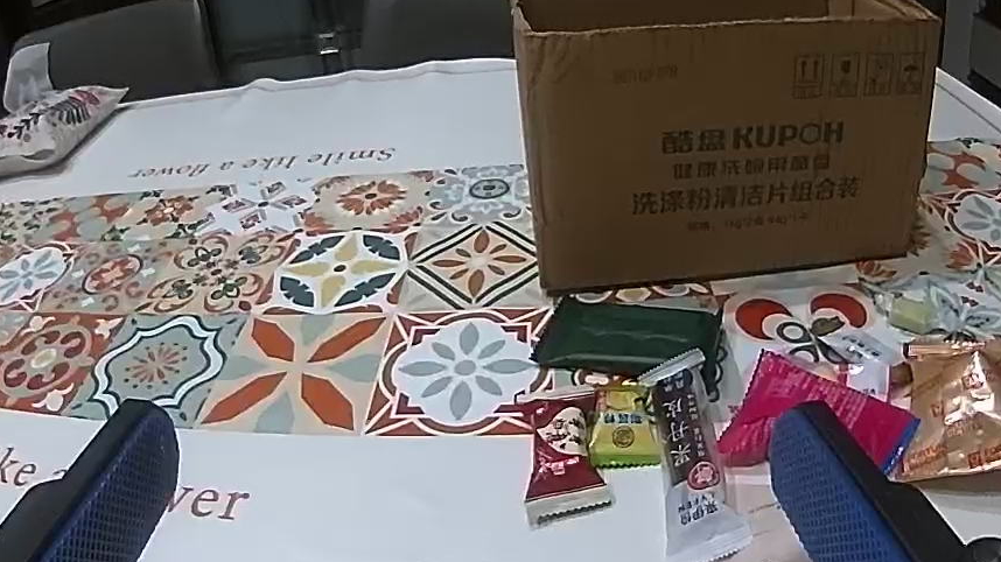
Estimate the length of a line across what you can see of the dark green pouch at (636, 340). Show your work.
Physical size: about 9.7 cm
Opposite edges: (542, 328), (728, 352)
Size in pixels = sqrt((728 - 542)^2 + (352 - 328)^2) = 188 px
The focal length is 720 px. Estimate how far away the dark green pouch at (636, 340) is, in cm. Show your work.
Depth = focal length * physical size / size in pixels = 720 * 9.7 / 188 = 37.1 cm
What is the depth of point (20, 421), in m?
0.343
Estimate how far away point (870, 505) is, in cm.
7.6
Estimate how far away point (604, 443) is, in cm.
29.4
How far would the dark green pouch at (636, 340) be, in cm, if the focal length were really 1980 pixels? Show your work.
Depth = focal length * physical size / size in pixels = 1980 * 9.7 / 188 = 102.2 cm
